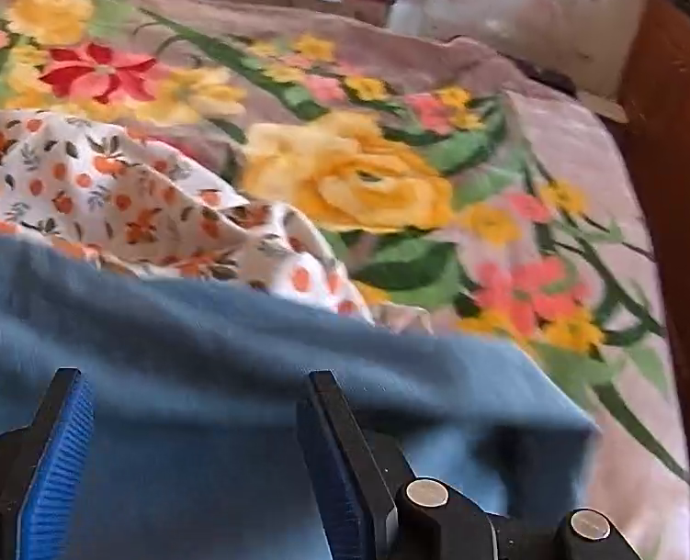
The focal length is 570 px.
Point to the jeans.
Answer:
(16, 352)

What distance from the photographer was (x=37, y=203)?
1.930 feet

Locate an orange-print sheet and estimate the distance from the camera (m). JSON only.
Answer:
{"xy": [62, 177], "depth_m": 0.593}

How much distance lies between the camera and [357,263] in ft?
2.180

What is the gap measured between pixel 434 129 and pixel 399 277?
356mm

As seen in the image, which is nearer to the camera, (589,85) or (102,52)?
(102,52)

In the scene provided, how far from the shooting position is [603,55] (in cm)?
166.5

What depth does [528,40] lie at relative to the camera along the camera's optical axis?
1.675 metres

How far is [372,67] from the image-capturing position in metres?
1.017

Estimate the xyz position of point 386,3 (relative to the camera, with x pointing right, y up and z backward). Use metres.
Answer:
(0.154, 0.782, -1.515)

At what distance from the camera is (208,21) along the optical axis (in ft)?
3.366

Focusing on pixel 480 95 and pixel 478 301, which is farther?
pixel 480 95

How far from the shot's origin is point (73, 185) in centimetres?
59.1

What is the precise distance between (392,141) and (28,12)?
2.472ft

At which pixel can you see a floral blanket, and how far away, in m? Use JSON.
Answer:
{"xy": [383, 168], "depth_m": 0.808}

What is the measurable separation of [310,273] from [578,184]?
624 millimetres

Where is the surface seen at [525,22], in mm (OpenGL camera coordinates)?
(617, 786, -1636)

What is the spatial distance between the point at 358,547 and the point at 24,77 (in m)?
0.948

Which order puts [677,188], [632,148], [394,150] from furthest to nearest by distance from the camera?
[632,148] > [677,188] > [394,150]

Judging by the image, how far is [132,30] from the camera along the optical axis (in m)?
0.957
